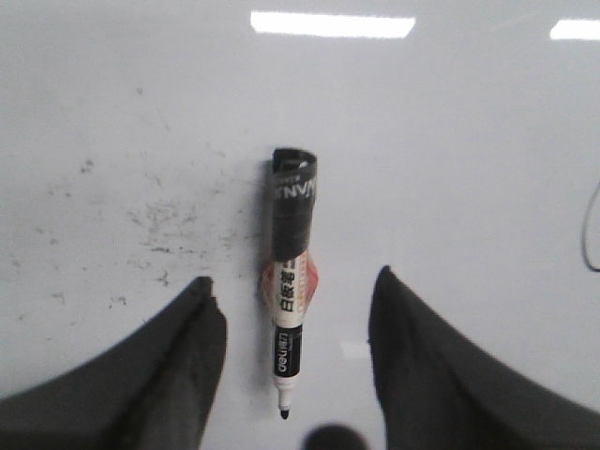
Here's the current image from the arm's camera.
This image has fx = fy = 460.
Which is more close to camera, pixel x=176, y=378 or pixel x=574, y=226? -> Pixel x=176, y=378
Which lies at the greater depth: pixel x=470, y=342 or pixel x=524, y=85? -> Pixel x=524, y=85
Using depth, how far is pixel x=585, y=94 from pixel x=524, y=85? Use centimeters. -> 3.6 cm
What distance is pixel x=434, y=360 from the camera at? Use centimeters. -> 8.1 cm
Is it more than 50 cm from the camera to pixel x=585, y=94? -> No
